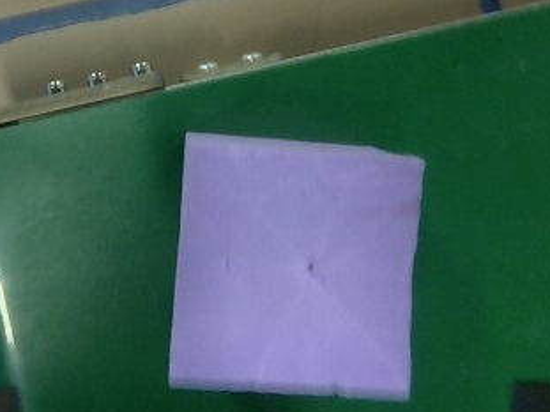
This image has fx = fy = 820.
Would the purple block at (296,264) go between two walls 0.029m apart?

no

